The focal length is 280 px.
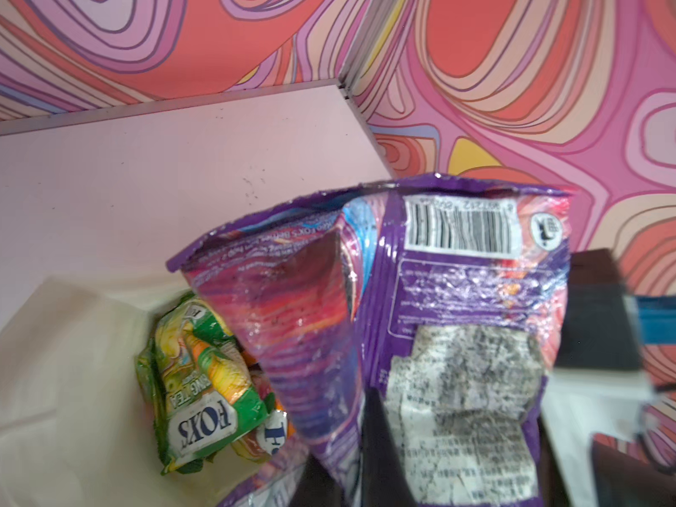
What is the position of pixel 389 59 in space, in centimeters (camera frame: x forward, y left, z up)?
(60.6, -11.3, 39.3)

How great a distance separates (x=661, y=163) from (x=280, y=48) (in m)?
0.613

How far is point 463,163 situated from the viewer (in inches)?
21.97

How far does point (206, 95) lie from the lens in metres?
0.529

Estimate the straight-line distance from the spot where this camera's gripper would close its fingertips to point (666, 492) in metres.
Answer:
0.140

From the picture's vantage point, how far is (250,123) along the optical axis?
0.535m

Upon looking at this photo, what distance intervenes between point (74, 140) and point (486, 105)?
25.44 inches

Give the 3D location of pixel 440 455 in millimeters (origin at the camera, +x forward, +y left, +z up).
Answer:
(89, -32, -59)

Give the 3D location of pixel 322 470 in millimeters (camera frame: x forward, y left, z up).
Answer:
(64, 3, -45)

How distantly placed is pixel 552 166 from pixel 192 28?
23.33 inches

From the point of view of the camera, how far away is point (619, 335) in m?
0.090

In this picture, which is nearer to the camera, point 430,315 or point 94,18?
point 430,315

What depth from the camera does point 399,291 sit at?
3.63 inches

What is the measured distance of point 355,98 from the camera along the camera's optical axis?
0.722m

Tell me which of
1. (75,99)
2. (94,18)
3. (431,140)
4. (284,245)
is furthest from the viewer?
(431,140)

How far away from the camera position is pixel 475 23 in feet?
1.494

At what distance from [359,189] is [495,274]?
0.051 m

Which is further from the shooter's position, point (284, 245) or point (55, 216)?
point (55, 216)

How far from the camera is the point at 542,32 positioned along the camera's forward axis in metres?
0.394

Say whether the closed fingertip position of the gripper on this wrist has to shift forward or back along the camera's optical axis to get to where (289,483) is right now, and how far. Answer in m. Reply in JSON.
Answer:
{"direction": "back", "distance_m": 0.026}

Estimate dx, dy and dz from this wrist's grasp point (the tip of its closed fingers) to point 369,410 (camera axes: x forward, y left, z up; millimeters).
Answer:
(-13, -8, 7)

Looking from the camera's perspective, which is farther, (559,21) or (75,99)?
(75,99)

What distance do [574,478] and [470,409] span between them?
0.073 meters

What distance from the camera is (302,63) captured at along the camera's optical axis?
0.600 metres

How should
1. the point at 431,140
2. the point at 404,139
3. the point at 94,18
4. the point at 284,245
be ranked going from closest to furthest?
1. the point at 284,245
2. the point at 94,18
3. the point at 431,140
4. the point at 404,139

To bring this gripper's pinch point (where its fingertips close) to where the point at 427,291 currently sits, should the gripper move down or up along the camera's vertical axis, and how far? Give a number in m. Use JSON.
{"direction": "up", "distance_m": 0.038}

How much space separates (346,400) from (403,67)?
66.6 cm
